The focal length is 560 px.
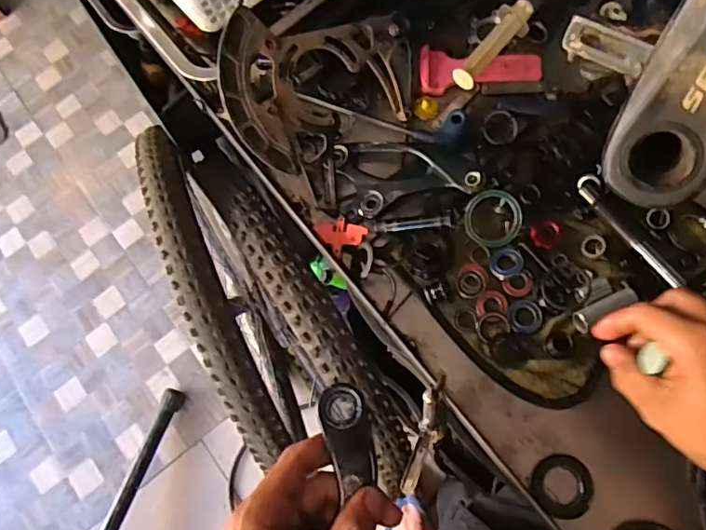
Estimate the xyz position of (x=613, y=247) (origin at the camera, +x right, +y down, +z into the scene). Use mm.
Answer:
(237, -16, 499)

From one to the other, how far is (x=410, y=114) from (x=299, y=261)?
0.890 ft

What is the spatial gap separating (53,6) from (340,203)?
164.9 centimetres

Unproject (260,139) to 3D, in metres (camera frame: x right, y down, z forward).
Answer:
(-0.081, -0.112, 0.505)

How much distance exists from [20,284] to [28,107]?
1.672 feet

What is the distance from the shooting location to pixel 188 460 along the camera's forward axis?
1.378 m

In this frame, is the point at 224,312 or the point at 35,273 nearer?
the point at 224,312

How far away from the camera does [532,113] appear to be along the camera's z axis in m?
0.548

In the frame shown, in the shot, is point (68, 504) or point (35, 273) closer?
point (68, 504)

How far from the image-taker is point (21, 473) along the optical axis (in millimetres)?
1391

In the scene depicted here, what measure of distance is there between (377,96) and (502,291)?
235mm

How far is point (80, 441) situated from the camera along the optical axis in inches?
54.43

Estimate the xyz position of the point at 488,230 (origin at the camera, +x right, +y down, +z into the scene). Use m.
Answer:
(0.127, -0.032, 0.518)

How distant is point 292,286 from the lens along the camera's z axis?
728 millimetres

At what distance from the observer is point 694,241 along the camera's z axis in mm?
486

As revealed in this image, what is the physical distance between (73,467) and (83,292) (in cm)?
42.8

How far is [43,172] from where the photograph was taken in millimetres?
1608

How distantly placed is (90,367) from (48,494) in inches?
11.60

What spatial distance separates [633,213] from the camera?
0.497m

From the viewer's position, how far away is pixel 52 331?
1.484 metres

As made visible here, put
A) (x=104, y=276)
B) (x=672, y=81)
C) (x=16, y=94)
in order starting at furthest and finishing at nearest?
(x=16, y=94) → (x=104, y=276) → (x=672, y=81)

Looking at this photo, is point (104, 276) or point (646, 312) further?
point (104, 276)

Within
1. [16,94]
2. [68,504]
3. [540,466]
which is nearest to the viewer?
[540,466]
